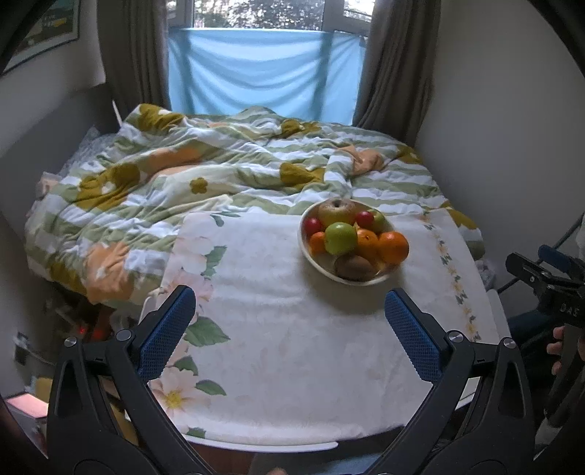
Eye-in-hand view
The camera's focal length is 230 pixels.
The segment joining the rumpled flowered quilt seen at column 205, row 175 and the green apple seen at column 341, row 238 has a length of 23.7 inches.
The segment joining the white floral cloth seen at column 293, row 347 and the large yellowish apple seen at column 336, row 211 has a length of 9.3 inches.
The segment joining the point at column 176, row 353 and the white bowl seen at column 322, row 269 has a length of 10.2 inches.
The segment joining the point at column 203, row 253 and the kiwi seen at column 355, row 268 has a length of 10.2 inches.
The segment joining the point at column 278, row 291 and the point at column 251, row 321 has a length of 2.6 inches.
